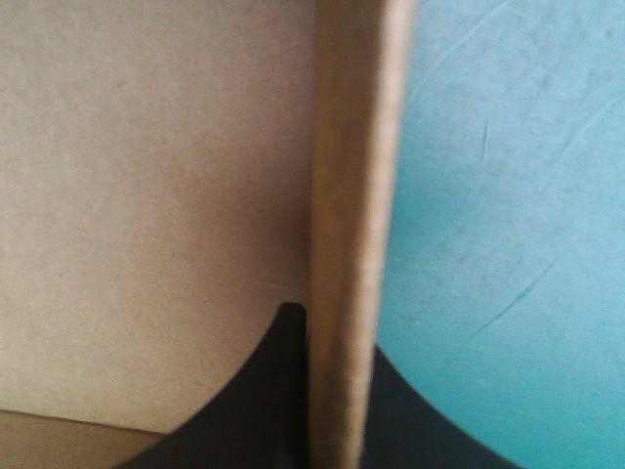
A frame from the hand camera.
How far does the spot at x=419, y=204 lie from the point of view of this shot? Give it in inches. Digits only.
6.0
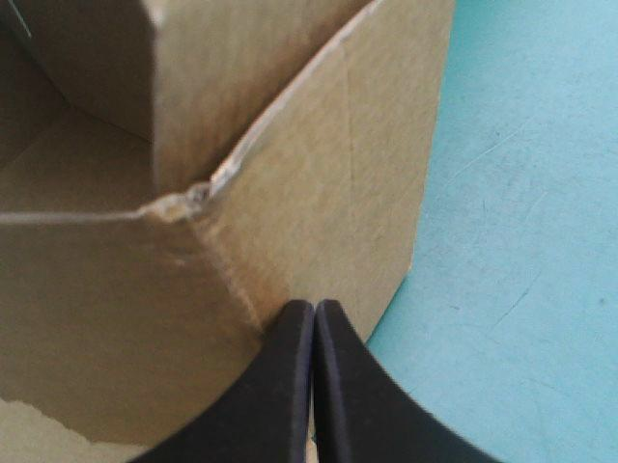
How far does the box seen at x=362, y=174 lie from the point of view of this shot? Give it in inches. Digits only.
5.6
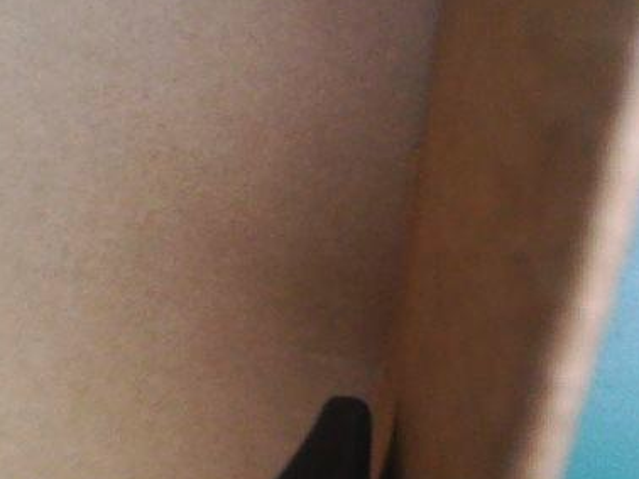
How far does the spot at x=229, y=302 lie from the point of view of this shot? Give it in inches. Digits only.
7.3
